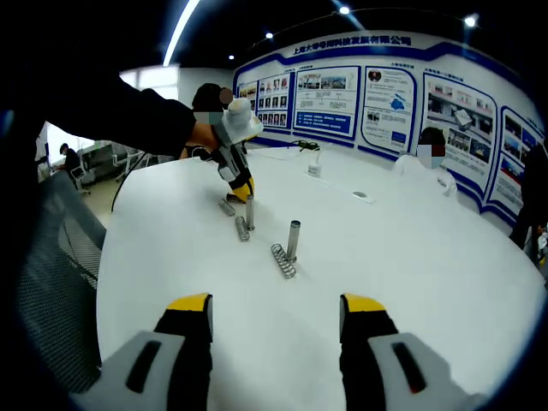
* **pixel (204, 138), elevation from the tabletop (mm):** 137
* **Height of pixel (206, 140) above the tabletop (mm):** 133
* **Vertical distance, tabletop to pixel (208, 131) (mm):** 148
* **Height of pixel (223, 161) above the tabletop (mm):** 94
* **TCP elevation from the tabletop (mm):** 52
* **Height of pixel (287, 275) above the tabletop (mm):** 0
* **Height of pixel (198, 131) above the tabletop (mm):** 149
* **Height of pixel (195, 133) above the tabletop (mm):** 145
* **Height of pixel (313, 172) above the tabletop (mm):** 18
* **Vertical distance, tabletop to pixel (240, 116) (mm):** 172
